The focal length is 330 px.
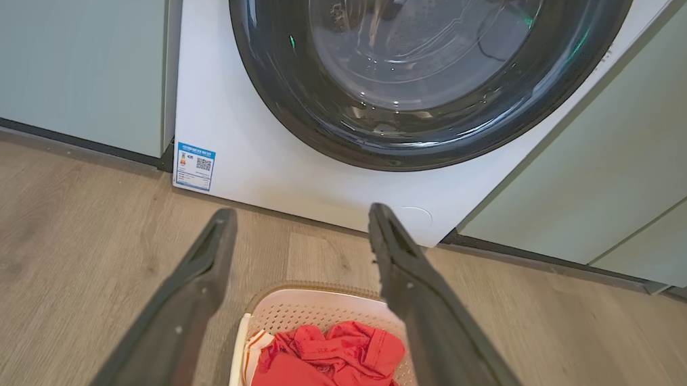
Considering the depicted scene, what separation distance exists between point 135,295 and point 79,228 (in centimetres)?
17.3

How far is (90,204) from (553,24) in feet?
2.62

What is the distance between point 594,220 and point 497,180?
32.4 cm

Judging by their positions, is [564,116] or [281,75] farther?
[564,116]

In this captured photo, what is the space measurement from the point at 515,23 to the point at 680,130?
43.4 cm

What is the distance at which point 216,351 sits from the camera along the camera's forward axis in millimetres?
505

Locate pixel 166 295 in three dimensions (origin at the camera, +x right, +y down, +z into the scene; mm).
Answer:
(-41, 24, 74)

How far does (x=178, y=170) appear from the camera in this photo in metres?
0.61

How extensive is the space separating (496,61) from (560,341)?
69.3 cm

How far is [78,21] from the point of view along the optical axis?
413 mm

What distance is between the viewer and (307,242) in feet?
2.36

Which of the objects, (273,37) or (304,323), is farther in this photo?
(304,323)

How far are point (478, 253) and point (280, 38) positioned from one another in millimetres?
760

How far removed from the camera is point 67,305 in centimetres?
46.3

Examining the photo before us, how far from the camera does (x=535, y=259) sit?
914 millimetres

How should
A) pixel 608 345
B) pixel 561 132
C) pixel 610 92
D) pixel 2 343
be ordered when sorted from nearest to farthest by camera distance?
pixel 2 343
pixel 610 92
pixel 561 132
pixel 608 345

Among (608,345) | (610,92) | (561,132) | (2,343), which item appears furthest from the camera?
(608,345)

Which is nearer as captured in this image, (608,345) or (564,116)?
(564,116)

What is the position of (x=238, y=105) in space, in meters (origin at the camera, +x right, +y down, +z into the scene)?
(-0.169, -0.141, 0.513)

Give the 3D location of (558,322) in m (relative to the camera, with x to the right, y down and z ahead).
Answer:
(0.523, 0.316, 0.864)

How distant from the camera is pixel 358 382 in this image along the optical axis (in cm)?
50.0

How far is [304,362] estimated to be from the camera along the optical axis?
0.49 meters

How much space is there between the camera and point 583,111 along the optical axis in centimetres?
57.1
